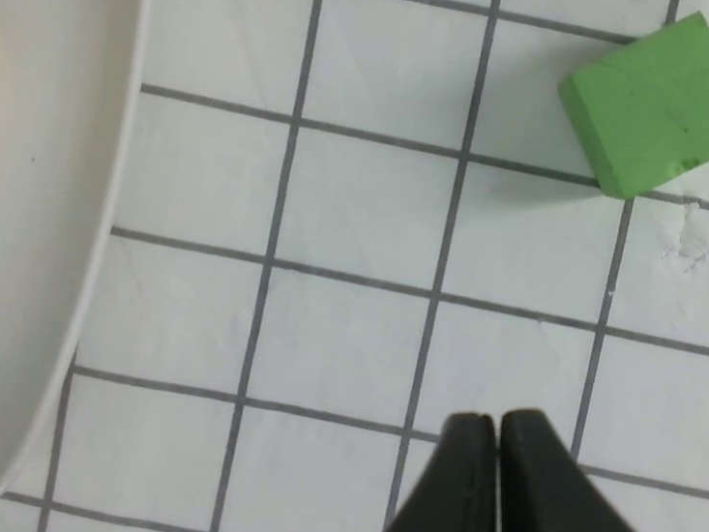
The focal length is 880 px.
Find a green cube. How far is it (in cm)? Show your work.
Location: (652, 99)
Opposite edges: (625, 46), (685, 171)
Span in the image = √((685 - 625)² + (171 - 46)²) = 139 px
True span ≈ 3.3 cm
Depth = focal length · true span / span in the image = 880 · 3.3 / 139 = 20.9 cm
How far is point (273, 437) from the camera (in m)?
0.250
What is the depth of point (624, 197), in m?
0.214
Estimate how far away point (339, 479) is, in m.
0.251
